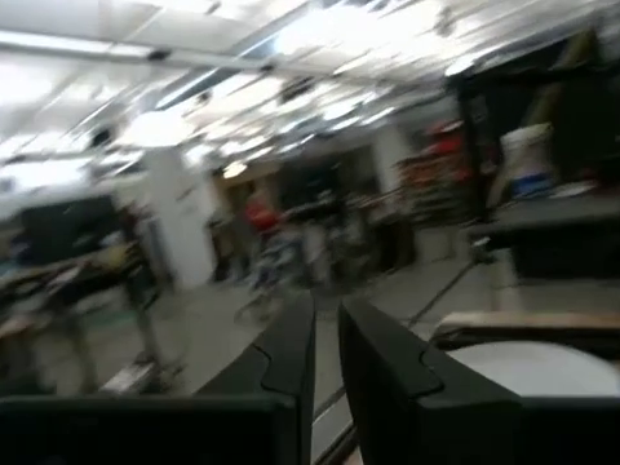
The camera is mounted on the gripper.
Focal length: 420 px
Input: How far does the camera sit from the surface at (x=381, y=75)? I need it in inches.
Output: 212.0 in, roughly.
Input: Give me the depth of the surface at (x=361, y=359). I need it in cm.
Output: About 8.0 cm.
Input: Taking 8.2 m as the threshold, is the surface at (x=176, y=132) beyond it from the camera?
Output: no
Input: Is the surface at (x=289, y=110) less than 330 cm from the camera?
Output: no
